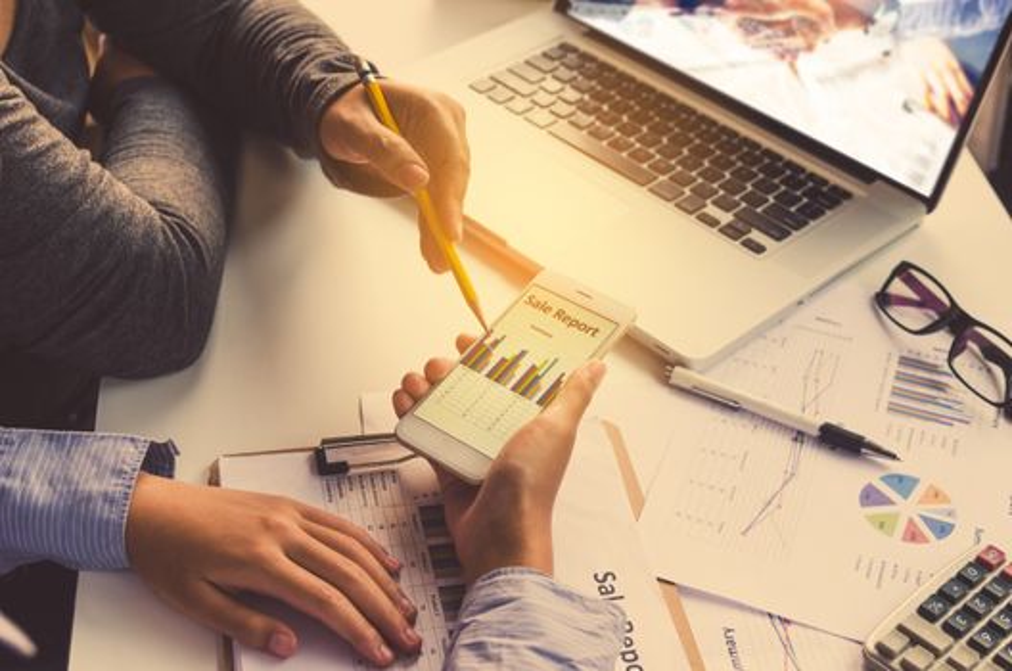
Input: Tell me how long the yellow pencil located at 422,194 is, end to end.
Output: Around 17.4 centimetres long.
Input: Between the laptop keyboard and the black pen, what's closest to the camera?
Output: The black pen is nearer.
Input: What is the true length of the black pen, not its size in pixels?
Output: It comes to about 13.6 centimetres.
